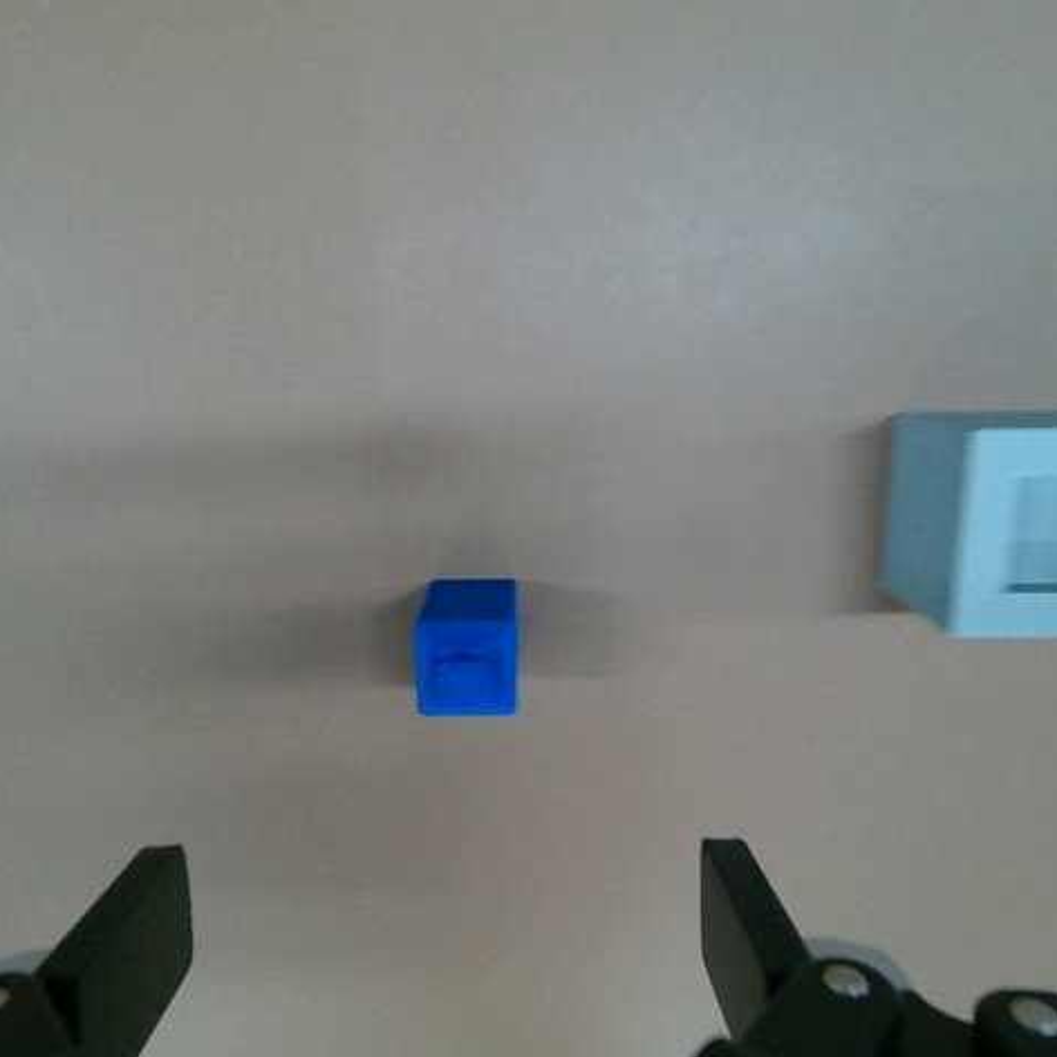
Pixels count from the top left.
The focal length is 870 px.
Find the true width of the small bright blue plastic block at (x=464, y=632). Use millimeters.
46 millimeters
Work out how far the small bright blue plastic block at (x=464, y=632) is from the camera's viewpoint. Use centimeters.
38.8 centimeters
